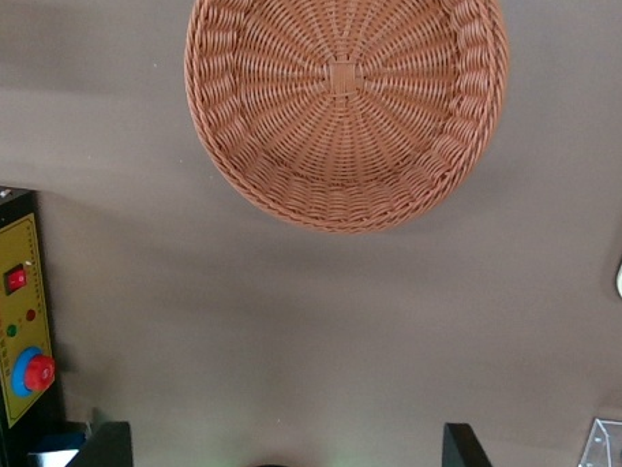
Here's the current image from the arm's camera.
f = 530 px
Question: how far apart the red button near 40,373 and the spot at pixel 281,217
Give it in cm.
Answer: 34.7 centimetres

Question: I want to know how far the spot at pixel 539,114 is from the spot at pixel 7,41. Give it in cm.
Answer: 54.8 centimetres

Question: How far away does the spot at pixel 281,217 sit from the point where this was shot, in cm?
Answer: 53.6 centimetres

